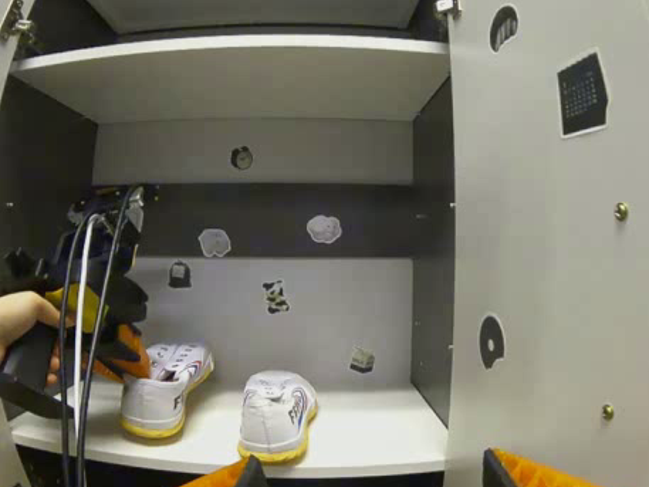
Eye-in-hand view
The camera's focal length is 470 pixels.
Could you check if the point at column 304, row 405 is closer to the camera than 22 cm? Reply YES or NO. NO
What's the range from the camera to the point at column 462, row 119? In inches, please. 14.5 in
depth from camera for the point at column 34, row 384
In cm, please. 29.1 cm
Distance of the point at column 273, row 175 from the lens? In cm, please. 66.2 cm
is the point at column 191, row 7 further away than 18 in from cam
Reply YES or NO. YES
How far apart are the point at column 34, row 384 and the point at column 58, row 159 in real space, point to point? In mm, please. 375 mm
